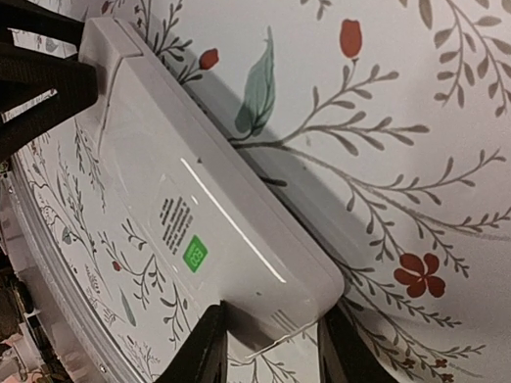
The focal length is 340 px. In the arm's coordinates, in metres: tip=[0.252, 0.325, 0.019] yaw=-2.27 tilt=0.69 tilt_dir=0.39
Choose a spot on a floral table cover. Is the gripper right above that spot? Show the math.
Floral table cover: at (408, 118)
Going straight down, the gripper lands at: (272, 319)
Error right in the image ≈ 0.034 m
Error up in the image ≈ 0.061 m
Image right, in the arm's axes = (cos(yaw), sin(yaw)) = (cos(-2.27), sin(-2.27)) = (-0.644, -0.765)
Image up, in the arm's axes = (-sin(yaw), cos(yaw)) = (0.765, -0.644)
Move = error right · image right + error up · image up = 0.034 · (-0.644, -0.765) + 0.061 · (0.765, -0.644) = (0.025, -0.065) m
New position = tip + move = (0.252, 0.325) + (0.025, -0.065) = (0.277, 0.260) m
Distance to move = √(0.025² + (-0.065)²) = 0.070 m
Lined up (within 0.02 m)? 0.070 ≥ 0.02, so no
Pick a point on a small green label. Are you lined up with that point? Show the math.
Small green label: at (195, 255)
Going straight down, the gripper lands at: (272, 319)
Error right in the image ≈ -0.021 m
Error up in the image ≈ 0.020 m
Image right, in the arm's axes = (cos(yaw), sin(yaw)) = (cos(-2.27), sin(-2.27)) = (-0.644, -0.765)
Image up, in the arm's axes = (-sin(yaw), cos(yaw)) = (0.765, -0.644)
Move = error right · image right + error up · image up = -0.021 · (-0.644, -0.765) + 0.020 · (0.765, -0.644) = (0.029, 0.003) m
New position = tip + move = (0.252, 0.325) + (0.029, 0.003) = (0.281, 0.328) m
Distance to move = √(0.029² + 0.003²) = 0.029 m
Lined up (within 0.02 m)? 0.029 ≥ 0.02, so no
